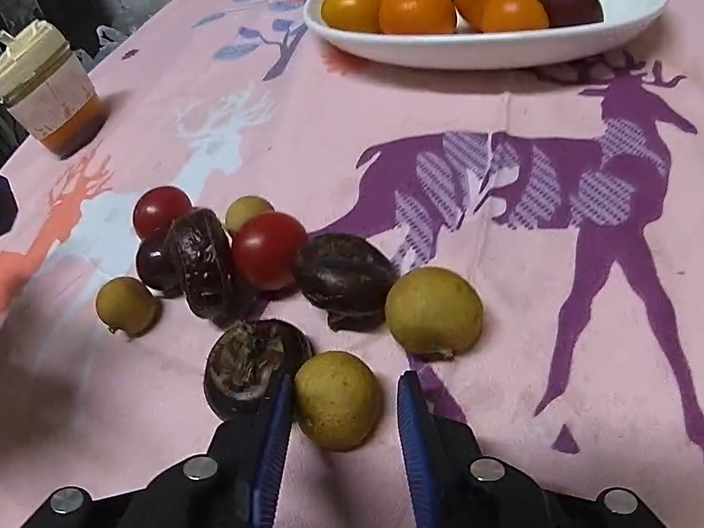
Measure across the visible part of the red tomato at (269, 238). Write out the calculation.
Actual span ≈ 2.8 cm
Endpoints: (254, 284), (279, 213)
Span in pixels = √((279 - 254)² + (284 - 213)²) = 75 px
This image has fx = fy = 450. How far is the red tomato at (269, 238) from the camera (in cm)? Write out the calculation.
Depth = focal length × actual span / span in pixels = 450 × 2.8 / 75 = 16.8 cm
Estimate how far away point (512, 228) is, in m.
0.15
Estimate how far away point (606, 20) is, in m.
0.22
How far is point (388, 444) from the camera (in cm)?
12.4
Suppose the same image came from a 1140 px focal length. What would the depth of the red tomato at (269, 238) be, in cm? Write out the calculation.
Depth = focal length × actual span / span in pixels = 1140 × 2.8 / 75 = 42.6 cm
